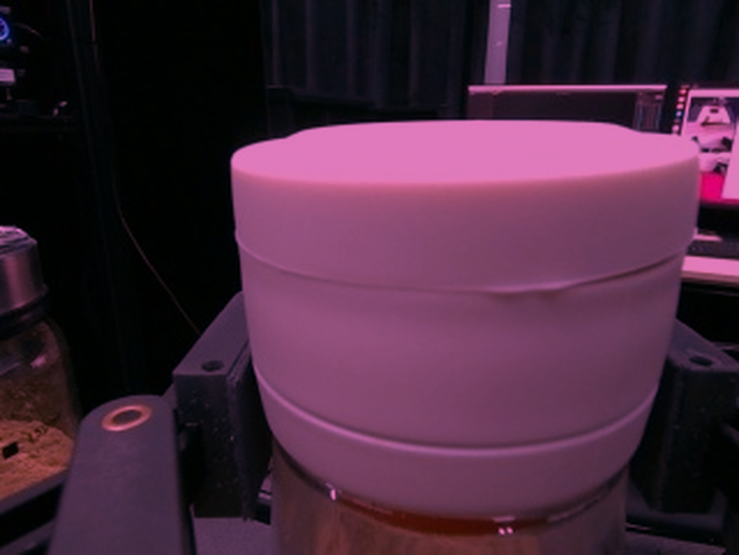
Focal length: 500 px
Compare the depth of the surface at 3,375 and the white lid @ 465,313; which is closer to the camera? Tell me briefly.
The white lid @ 465,313, I think.
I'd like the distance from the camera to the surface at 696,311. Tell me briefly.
1.753 metres or so.
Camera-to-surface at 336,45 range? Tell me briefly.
2.008 metres from the camera.
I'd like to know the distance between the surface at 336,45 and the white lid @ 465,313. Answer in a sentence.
I get 2.171 metres.
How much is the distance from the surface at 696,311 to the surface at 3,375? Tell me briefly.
Just about 2.053 metres.
